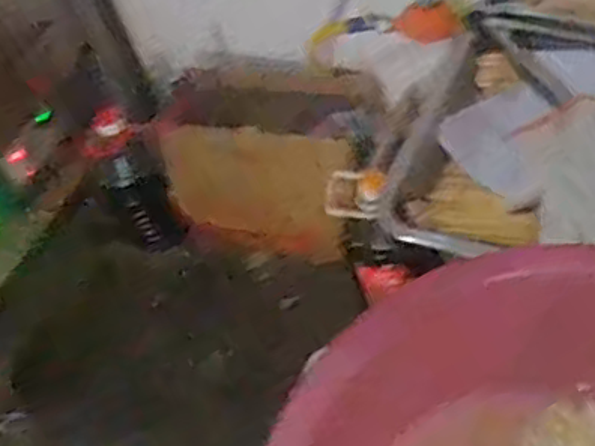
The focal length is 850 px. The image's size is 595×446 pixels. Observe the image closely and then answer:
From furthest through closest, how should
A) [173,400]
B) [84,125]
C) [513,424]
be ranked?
[84,125] > [173,400] > [513,424]

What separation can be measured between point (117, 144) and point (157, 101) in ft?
0.58

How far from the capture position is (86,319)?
1732mm

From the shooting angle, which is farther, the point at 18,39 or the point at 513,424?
the point at 18,39

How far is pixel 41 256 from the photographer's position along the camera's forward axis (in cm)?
169.7

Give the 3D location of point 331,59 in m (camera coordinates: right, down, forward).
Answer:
(0.065, -0.316, 1.639)

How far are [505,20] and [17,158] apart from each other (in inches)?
44.58

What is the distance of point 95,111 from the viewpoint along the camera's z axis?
174.6cm

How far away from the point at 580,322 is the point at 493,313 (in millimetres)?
50

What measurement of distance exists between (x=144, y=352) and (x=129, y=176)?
364 mm

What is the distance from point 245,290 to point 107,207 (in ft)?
1.08

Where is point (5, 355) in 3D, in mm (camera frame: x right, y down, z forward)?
(-560, 253, 1644)

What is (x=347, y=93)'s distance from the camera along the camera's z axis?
1.66 metres

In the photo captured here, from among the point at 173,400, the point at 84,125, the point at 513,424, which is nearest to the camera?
the point at 513,424

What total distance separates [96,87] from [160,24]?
184 mm

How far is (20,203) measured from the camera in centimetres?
166.4

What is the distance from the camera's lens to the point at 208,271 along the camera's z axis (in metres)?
1.77

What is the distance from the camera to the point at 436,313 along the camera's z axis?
504 mm

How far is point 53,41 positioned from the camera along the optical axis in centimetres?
167.9

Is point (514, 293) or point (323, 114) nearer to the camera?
point (514, 293)

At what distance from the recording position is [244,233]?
170.3 centimetres

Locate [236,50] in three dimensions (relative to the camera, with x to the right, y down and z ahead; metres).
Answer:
(-0.124, -0.351, 1.728)

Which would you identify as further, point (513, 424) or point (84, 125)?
point (84, 125)
